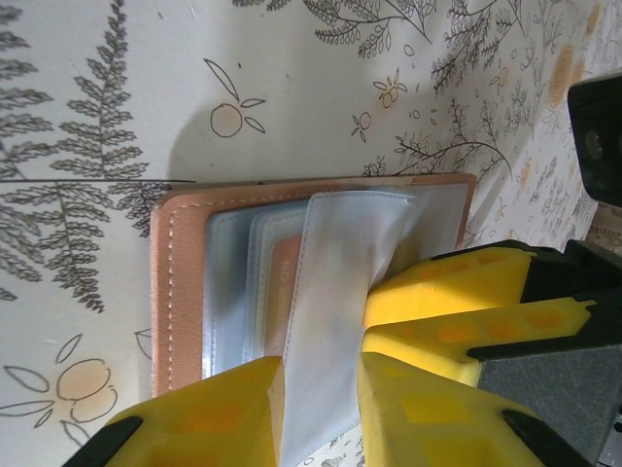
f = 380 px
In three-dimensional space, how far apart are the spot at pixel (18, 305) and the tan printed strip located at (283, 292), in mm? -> 62
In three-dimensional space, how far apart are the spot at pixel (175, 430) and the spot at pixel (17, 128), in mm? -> 57
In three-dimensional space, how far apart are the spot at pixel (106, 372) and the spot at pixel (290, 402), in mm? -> 66
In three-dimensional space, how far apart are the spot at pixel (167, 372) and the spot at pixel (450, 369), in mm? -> 72
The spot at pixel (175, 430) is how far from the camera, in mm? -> 61
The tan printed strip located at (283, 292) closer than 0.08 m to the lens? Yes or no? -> no
